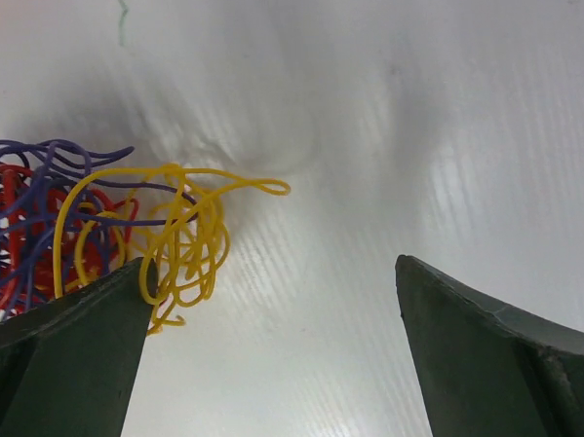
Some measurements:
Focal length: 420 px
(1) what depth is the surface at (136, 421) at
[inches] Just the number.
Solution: 9.1
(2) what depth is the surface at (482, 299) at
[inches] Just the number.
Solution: 4.0
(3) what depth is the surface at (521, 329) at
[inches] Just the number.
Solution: 3.3
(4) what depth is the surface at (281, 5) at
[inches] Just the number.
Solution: 6.1
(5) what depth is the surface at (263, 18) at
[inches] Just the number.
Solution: 6.2
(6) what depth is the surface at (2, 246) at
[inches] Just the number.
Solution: 5.8
